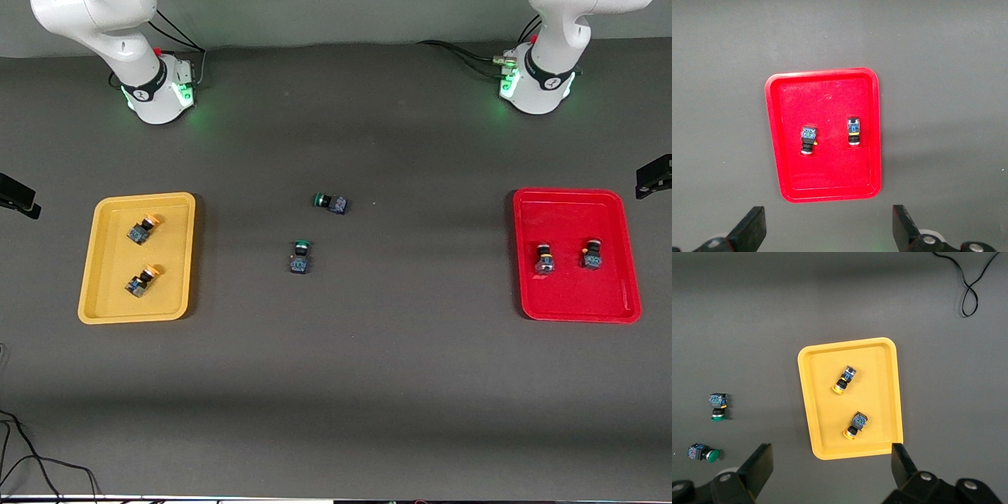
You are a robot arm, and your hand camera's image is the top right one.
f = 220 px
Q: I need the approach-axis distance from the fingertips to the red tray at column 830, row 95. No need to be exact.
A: Looks like 38cm.
